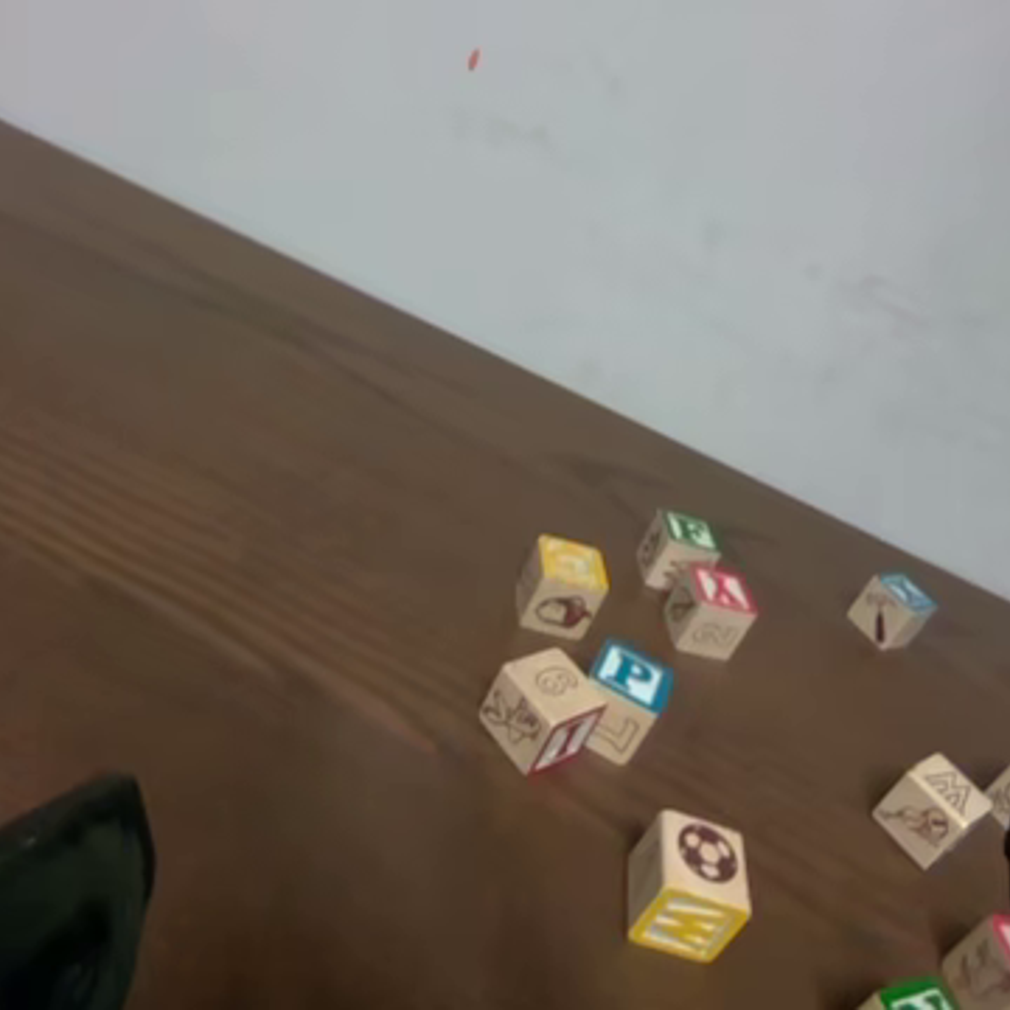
- the yellow soccer-ball block @ (688,882) z distance from camera (centimetres): 28
- the yellow soccer-ball block @ (688,882) physical width (centimetres): 4
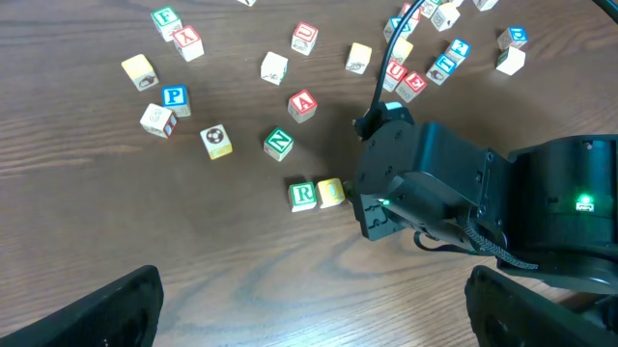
- the pale yellow-faced wooden cube @ (330,193) z distance from camera (centimetres): 40
- the pale yellow-faced wooden cube @ (330,193) physical width (centimetres): 3
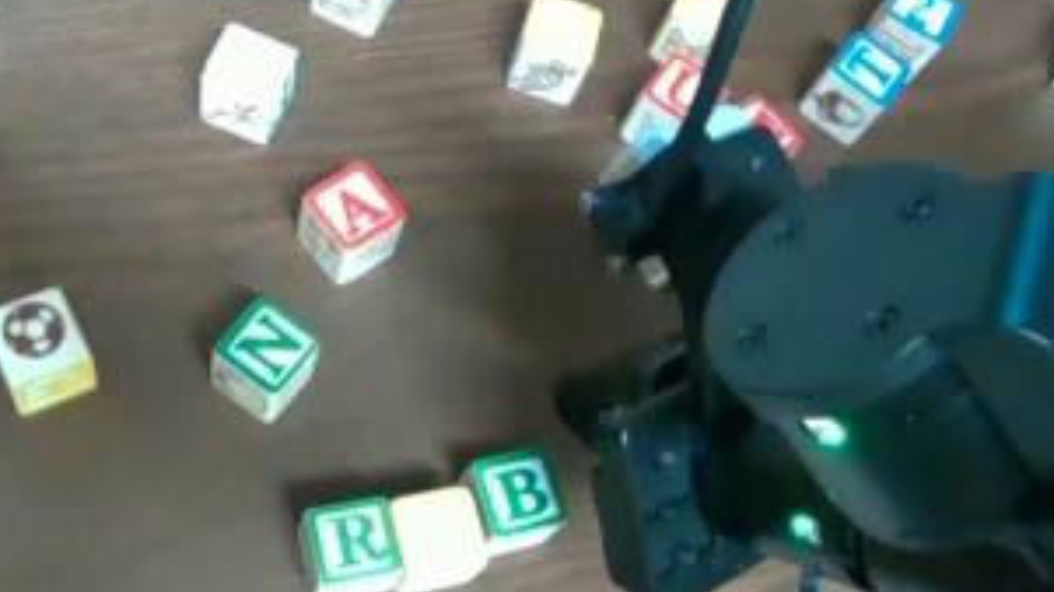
- the cube @ (351,218) z distance from camera (centimetres): 43
- the cube @ (351,218) physical width (centimetres): 4
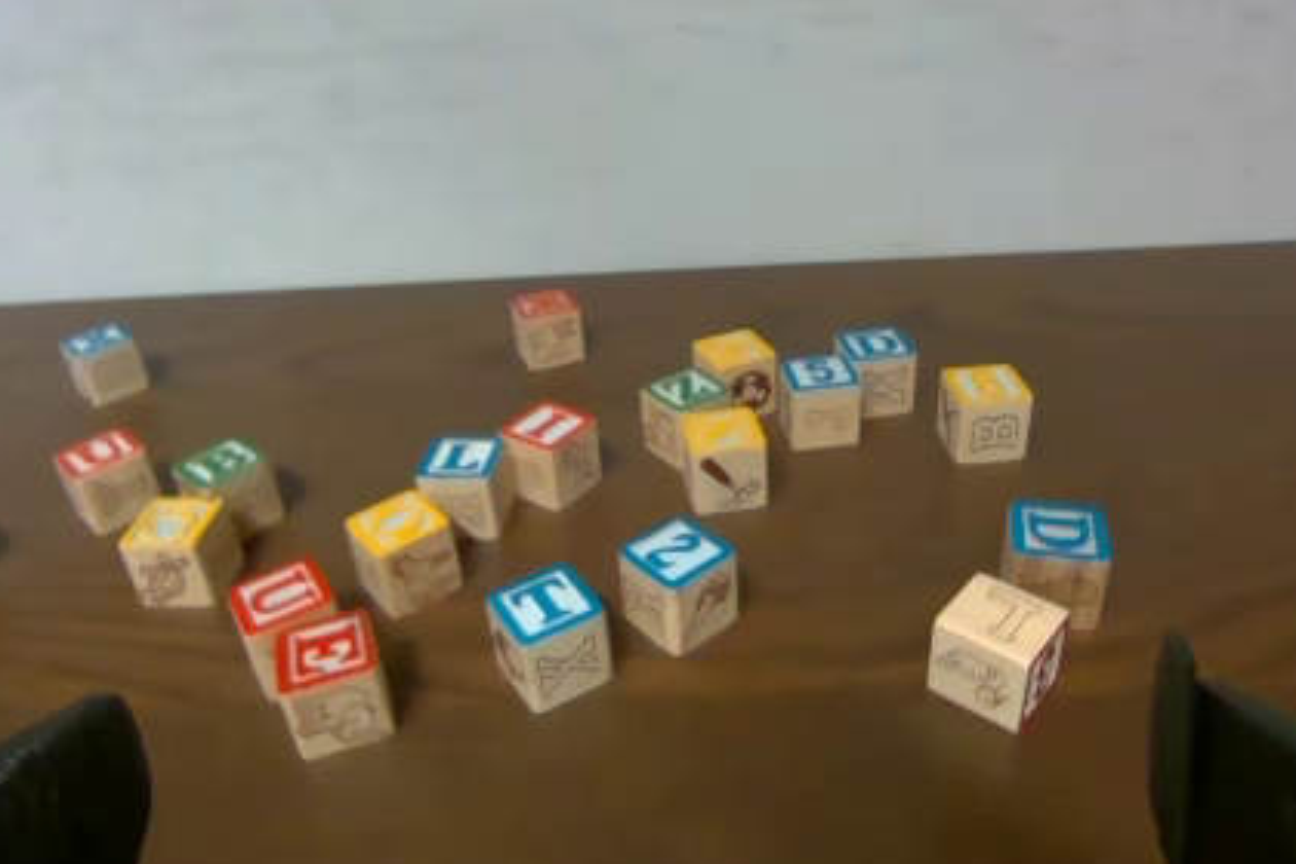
- the blue-numbered wooden cube @ (677,581) z distance from camera (centimetres): 33
- the blue-numbered wooden cube @ (677,581) physical width (centimetres): 4
